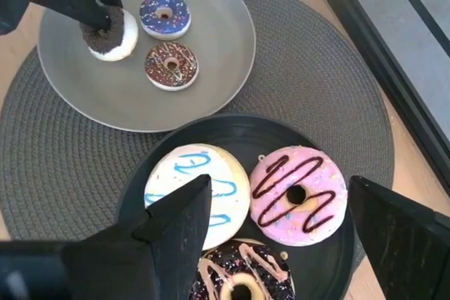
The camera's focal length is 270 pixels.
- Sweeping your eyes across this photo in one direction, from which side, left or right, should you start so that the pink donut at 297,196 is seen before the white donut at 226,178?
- right
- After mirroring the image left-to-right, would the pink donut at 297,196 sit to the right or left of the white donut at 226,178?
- left
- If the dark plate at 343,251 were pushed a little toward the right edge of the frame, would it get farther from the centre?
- yes
